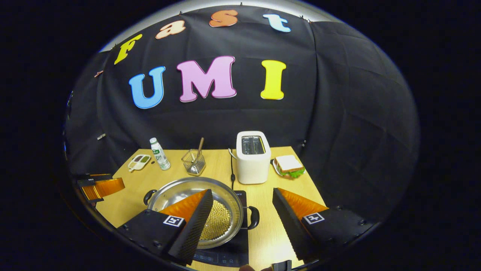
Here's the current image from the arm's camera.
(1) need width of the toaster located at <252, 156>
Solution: 12.7 centimetres
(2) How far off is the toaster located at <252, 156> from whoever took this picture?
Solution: 42.3 centimetres
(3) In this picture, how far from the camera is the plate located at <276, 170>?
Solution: 54.7 centimetres
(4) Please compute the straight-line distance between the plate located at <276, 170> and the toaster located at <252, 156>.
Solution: 20.7 centimetres
